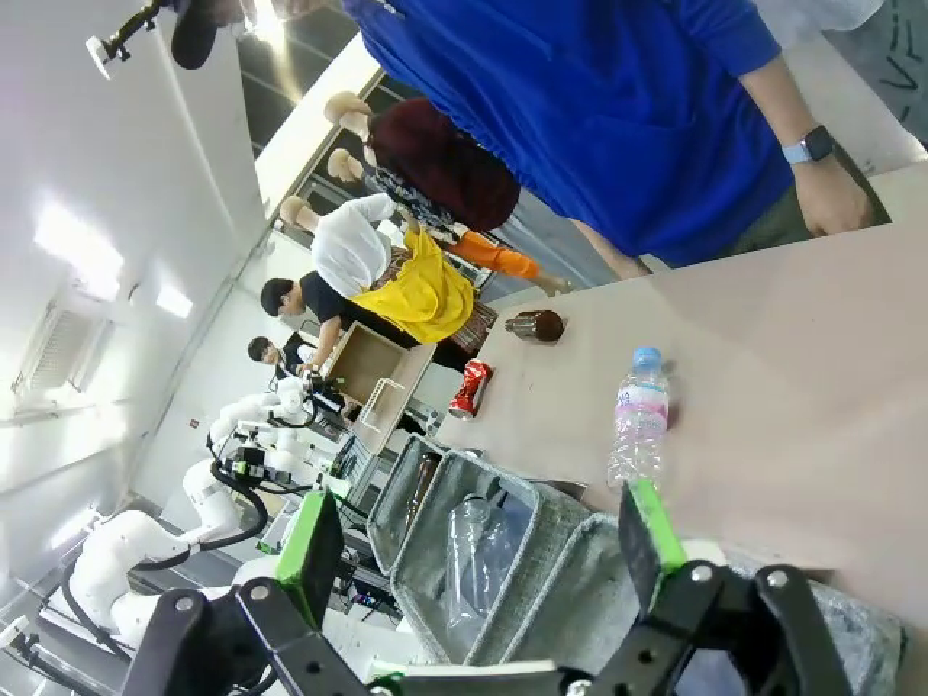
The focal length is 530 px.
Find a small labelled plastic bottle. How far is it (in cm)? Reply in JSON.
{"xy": [643, 405], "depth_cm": 49.5}
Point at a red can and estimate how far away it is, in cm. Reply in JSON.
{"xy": [479, 373], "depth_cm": 107.1}
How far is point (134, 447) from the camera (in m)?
4.504
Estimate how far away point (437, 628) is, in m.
0.583
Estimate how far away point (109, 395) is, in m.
3.441
